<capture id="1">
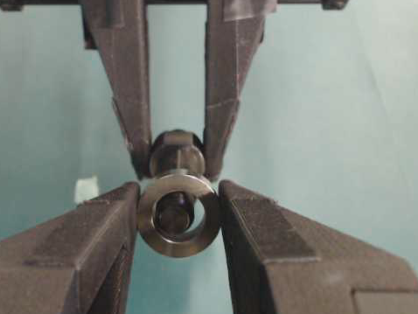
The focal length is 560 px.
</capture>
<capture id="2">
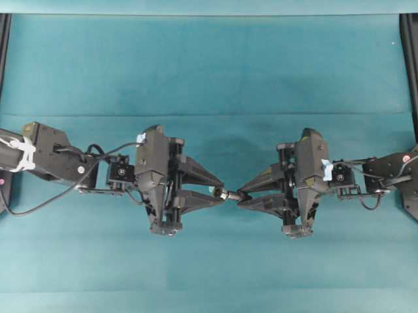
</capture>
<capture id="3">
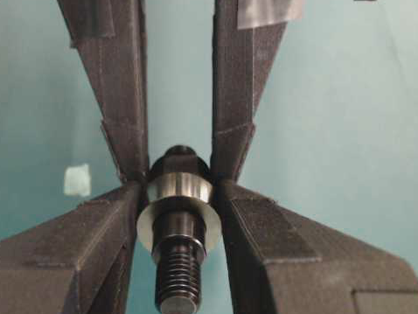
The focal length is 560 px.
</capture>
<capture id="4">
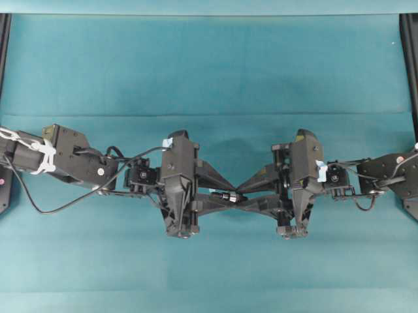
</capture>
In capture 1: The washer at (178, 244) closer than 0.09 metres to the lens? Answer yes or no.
No
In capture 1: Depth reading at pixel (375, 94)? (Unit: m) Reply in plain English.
Looking through the camera, pixel (375, 94) is about 0.381 metres away.
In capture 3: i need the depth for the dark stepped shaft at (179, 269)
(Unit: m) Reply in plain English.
The photo places the dark stepped shaft at (179, 269) at a depth of 0.146 metres.
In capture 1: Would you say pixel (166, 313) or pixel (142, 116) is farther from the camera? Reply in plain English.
From the camera's viewpoint, the farther of pixel (166, 313) and pixel (142, 116) is pixel (166, 313).
